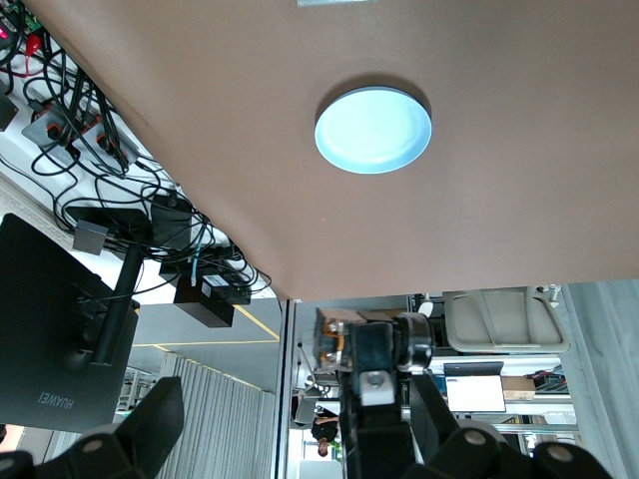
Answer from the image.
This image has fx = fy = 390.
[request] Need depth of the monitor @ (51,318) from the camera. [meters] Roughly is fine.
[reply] 0.75 m
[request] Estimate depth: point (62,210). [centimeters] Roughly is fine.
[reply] 89 cm
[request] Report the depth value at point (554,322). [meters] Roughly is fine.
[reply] 1.48 m
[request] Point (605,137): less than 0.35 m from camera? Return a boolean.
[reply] false
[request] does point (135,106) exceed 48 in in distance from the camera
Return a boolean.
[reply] false
